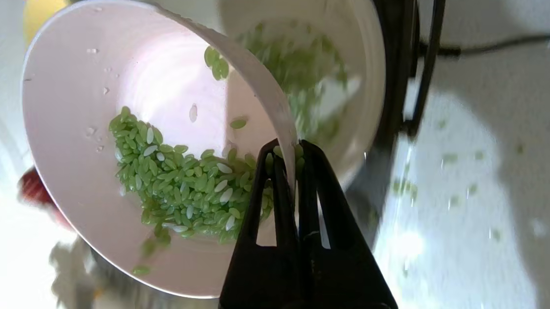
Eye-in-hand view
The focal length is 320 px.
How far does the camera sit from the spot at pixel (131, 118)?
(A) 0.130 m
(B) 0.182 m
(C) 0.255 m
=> B
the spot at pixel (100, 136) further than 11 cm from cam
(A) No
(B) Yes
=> B
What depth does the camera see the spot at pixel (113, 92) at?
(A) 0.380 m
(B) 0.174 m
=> B
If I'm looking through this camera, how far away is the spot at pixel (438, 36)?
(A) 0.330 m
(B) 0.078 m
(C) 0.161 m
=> A
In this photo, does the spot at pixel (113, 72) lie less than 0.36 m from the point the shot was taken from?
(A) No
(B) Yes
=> B
